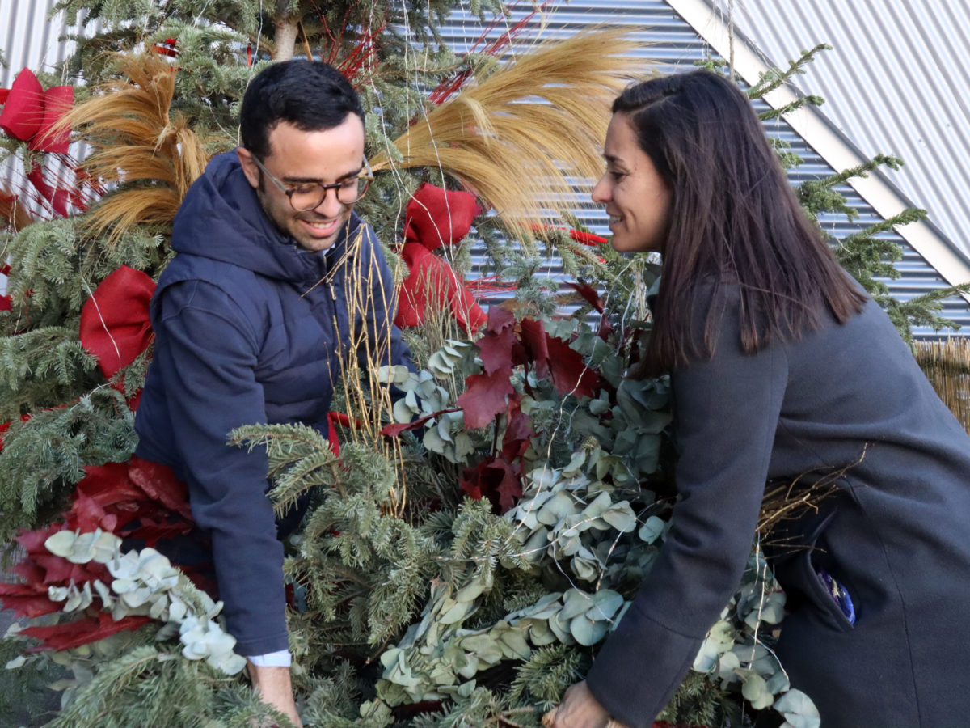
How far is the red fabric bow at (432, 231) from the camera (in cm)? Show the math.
Edge pixels: (426, 182), (414, 326)
Actual span: about 35.4 cm
Span in the image = sqrt((426 - 414)^2 + (326 - 182)^2) = 144 px
Focal length: about 810 px
Depth = focal length * actual span / span in the image = 810 * 35.4 / 144 = 199.1 cm
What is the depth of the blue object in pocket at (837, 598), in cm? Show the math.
Edge pixels: (820, 568), (854, 624)
Actual span: about 8.6 cm
Span in the image = sqrt((854 - 820)^2 + (624 - 568)^2) = 66 px
Depth = focal length * actual span / span in the image = 810 * 8.6 / 66 = 105.5 cm
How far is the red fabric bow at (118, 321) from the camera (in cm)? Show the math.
Edge pixels: (116, 269), (115, 373)
Actual span: about 24.2 cm
Span in the image = sqrt((116 - 115)^2 + (373 - 269)^2) = 104 px
Depth = focal length * actual span / span in the image = 810 * 24.2 / 104 = 188.5 cm
